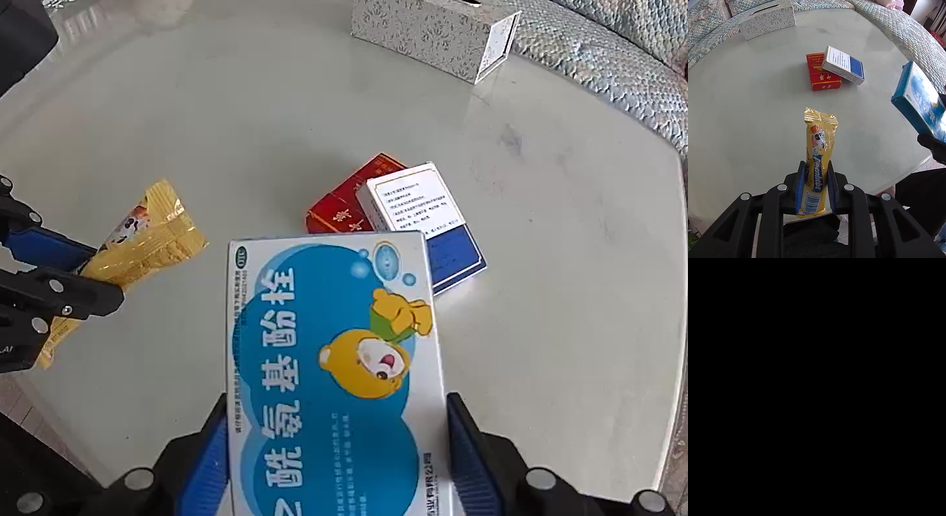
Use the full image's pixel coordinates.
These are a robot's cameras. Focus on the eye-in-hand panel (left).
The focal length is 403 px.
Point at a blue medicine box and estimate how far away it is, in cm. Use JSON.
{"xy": [335, 413], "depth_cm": 10.3}
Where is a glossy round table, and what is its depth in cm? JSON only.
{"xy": [571, 289], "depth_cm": 28.6}
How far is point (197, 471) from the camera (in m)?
0.080
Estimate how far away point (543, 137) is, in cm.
37.6
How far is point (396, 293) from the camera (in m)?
0.115
